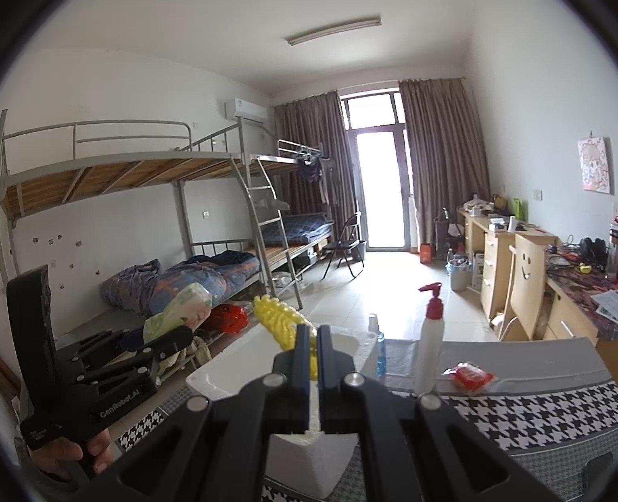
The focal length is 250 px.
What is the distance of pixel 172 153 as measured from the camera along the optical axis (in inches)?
51.73

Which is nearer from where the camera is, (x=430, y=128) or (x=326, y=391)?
(x=326, y=391)

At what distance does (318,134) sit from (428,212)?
208.2 cm

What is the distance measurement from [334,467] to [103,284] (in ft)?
7.549

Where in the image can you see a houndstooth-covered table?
[534,409]

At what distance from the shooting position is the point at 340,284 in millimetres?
2830

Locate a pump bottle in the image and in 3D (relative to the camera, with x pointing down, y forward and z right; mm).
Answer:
[431, 340], at (129, 314, 180)

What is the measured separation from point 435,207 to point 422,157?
2.484 feet

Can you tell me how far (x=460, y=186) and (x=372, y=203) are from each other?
4.638 feet

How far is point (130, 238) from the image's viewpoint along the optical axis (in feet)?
6.226

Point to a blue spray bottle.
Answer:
[378,348]

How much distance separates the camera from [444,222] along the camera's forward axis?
2.832 meters

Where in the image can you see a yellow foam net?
(282, 322)

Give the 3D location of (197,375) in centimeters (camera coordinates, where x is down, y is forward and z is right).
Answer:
(14.2, 24.0, -13.0)

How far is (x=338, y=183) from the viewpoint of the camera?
3.746 m

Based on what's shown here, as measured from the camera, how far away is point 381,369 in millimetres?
413

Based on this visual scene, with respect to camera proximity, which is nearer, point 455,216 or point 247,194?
point 247,194

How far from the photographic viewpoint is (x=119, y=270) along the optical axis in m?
1.777

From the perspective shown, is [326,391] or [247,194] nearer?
[326,391]

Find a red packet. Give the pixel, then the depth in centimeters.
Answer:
(471, 376), 31.5 centimeters

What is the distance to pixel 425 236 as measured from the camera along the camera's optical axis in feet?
11.012

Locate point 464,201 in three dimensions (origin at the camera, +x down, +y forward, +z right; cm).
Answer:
(-76.2, 302.2, 223.8)
